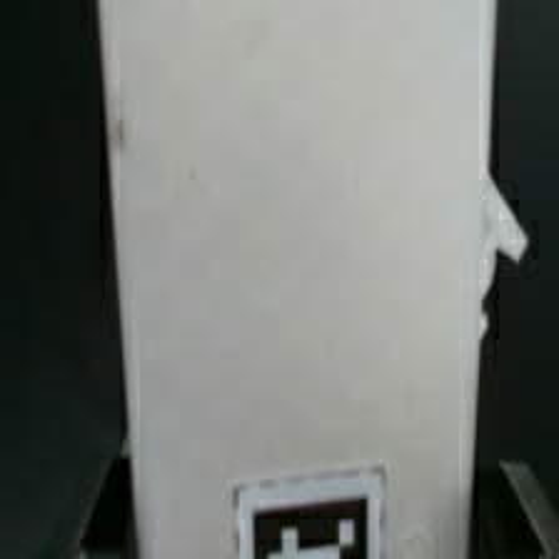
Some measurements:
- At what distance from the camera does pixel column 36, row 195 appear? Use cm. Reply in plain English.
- The z-distance from the camera to pixel column 36, row 195 is 22.6 cm.
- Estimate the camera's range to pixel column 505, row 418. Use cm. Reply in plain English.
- The distance from the camera to pixel column 505, row 418 is 25.4 cm.
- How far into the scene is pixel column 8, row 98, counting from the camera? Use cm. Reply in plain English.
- The camera's distance to pixel column 8, row 98 comes out to 21.7 cm.
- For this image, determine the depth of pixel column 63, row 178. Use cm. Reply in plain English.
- Measured from the camera, pixel column 63, row 178 is 22.5 cm away.
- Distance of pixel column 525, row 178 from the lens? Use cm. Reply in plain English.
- Looking through the camera, pixel column 525, row 178 is about 23.0 cm away.
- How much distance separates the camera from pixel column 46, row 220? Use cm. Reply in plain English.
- In this image, the depth of pixel column 46, row 220 is roughly 22.8 cm.
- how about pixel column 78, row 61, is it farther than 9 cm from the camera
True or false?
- true
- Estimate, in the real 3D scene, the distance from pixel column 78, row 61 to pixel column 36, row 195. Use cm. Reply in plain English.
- Pixel column 78, row 61 and pixel column 36, row 195 sit about 5.1 cm from each other.
